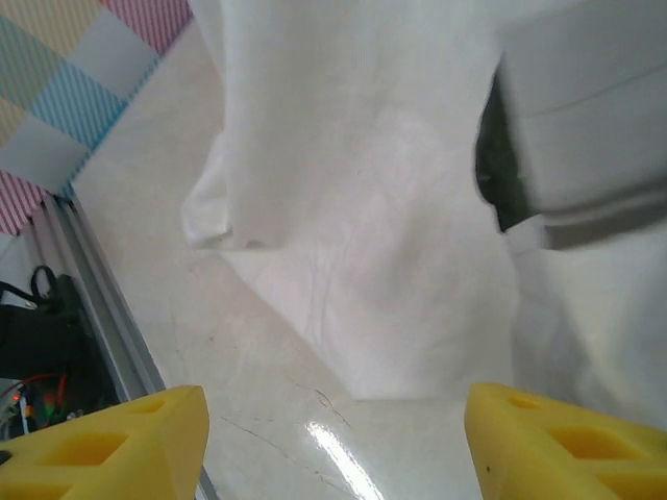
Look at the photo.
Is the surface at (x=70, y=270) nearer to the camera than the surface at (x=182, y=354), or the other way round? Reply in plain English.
Pretty sure it's the surface at (x=182, y=354).
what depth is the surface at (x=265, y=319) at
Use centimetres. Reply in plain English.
About 27.9 cm from the camera.
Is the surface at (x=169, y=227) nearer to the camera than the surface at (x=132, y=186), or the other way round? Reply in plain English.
That would be the surface at (x=169, y=227).
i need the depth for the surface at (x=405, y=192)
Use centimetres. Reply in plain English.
Roughly 25.2 cm.
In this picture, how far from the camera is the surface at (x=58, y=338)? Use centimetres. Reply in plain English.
Its depth is about 36.6 cm.
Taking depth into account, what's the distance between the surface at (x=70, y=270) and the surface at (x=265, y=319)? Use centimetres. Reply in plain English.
I'd say 31.3 cm.
